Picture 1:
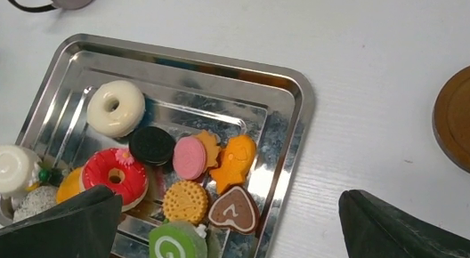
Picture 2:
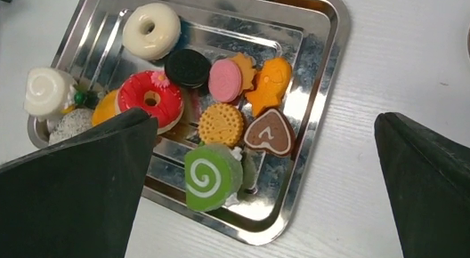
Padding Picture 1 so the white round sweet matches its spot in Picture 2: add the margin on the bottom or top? bottom
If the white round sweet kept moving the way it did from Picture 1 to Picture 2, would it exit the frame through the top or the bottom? the top
